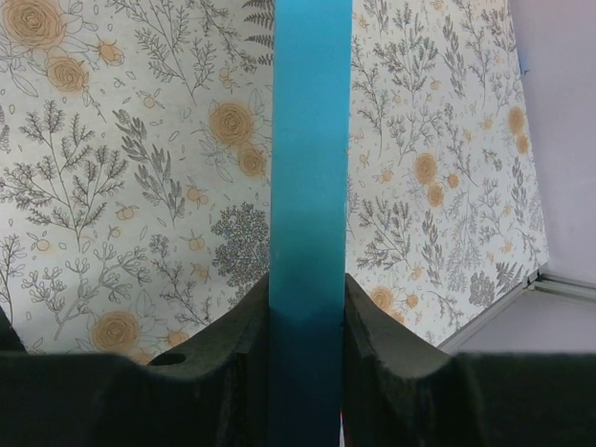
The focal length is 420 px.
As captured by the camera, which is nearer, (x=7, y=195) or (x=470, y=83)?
(x=7, y=195)

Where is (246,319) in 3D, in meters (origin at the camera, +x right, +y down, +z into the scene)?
(-0.012, 0.023, 0.099)

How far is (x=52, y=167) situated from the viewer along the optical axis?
13.27 inches

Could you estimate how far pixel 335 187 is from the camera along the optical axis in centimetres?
11.4

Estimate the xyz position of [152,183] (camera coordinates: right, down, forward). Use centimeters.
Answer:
(-13.0, -3.6, 37.5)

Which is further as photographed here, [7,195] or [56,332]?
[56,332]

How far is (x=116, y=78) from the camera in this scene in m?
0.354

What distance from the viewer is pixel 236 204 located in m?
0.415

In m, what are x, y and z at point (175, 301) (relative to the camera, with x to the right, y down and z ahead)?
(-0.116, 0.074, 0.394)

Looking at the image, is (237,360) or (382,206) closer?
(237,360)

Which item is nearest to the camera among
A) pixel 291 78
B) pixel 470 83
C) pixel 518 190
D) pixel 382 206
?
pixel 291 78

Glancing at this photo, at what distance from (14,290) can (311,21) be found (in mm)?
334

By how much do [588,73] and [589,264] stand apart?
29.9 cm

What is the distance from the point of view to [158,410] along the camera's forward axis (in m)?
0.043

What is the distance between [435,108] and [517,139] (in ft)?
0.585

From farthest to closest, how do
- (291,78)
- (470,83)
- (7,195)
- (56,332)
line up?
(470,83)
(56,332)
(7,195)
(291,78)

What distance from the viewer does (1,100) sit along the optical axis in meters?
0.318

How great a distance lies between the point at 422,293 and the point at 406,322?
0.045 m

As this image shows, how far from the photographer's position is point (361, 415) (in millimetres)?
77

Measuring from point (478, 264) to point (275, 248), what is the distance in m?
0.564

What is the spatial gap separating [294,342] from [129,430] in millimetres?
80

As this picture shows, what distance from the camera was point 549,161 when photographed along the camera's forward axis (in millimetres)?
637

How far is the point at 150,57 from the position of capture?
0.366 meters
